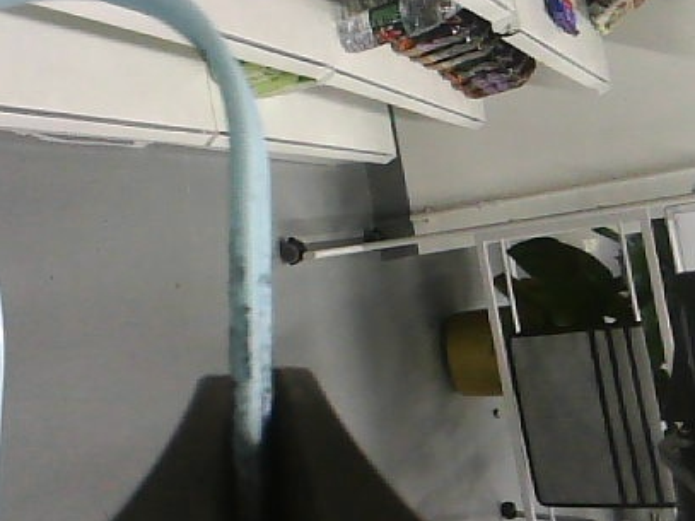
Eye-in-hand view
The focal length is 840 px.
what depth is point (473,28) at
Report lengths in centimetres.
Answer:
163 centimetres.
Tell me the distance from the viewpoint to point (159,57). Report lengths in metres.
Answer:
1.37 metres.
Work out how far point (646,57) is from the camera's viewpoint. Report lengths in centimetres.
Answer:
221 centimetres.
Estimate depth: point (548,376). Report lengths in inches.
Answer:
80 inches.
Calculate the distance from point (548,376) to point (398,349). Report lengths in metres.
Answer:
0.52 metres.
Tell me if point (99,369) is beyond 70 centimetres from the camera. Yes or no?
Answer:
Yes.
